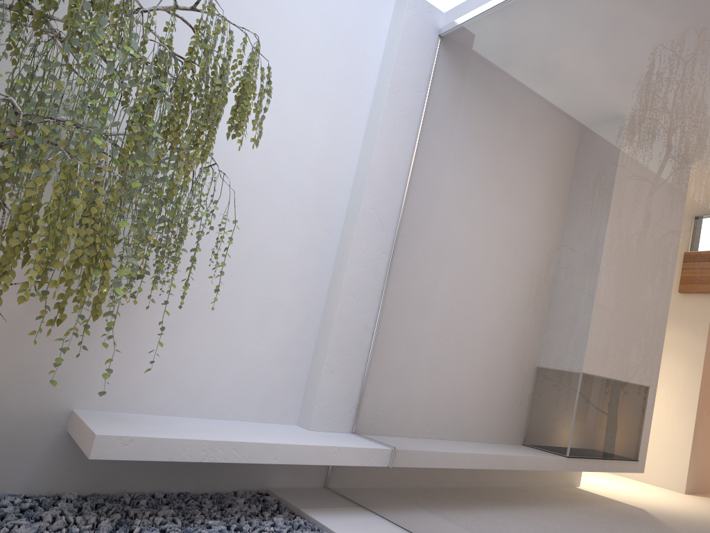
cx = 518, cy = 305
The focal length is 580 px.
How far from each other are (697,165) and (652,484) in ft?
4.14

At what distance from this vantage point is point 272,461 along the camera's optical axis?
9.55 feet

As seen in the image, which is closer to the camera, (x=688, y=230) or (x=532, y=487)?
(x=688, y=230)

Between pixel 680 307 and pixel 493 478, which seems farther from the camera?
pixel 493 478

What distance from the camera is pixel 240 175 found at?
3404 millimetres

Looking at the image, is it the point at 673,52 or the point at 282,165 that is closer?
the point at 673,52

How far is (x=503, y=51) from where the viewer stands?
3510mm

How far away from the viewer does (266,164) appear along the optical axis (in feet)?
11.5

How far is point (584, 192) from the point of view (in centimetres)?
277

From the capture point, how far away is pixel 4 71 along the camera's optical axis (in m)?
2.68

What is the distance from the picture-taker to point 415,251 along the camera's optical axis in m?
3.70

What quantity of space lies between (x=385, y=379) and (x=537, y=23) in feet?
7.45

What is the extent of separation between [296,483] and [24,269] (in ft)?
6.11

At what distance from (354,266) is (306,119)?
3.18ft

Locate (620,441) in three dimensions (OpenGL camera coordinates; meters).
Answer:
(0.42, -0.54, -2.32)

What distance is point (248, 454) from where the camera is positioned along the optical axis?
2.83 m

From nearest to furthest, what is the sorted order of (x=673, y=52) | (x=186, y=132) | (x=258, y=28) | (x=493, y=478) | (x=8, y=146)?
(x=8, y=146) < (x=186, y=132) < (x=673, y=52) < (x=493, y=478) < (x=258, y=28)

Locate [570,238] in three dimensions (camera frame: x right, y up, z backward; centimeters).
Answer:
(24, 32, -277)

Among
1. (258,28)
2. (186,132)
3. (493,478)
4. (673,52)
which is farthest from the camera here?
(258,28)

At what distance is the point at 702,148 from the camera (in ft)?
7.74

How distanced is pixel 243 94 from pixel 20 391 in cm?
181

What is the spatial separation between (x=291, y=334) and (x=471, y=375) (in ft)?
4.37

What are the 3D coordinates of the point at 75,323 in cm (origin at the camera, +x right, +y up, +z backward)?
(-220, -8, -289)
